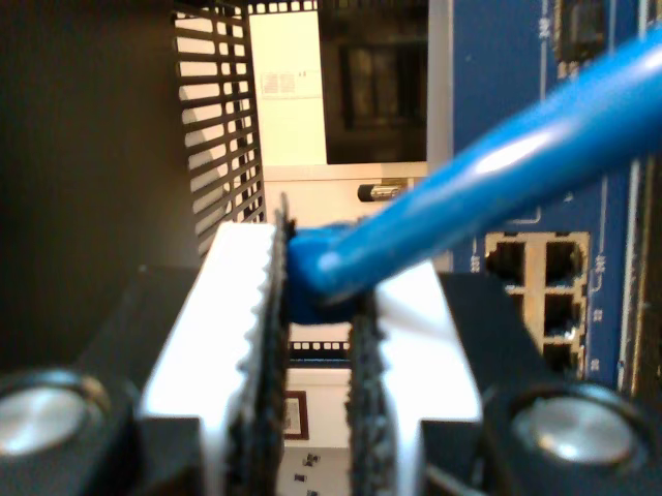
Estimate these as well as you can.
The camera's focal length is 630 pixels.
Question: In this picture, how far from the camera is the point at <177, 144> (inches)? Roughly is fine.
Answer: Approximately 15 inches.

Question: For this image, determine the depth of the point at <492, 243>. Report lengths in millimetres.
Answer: It's roughly 169 millimetres from the lens.

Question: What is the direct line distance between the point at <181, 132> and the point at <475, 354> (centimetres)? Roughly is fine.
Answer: roughly 34 centimetres

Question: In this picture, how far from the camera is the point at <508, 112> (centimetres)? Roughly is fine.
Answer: Around 16 centimetres.

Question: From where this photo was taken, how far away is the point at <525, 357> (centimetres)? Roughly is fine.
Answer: Around 7 centimetres.

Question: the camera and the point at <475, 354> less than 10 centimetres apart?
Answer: yep

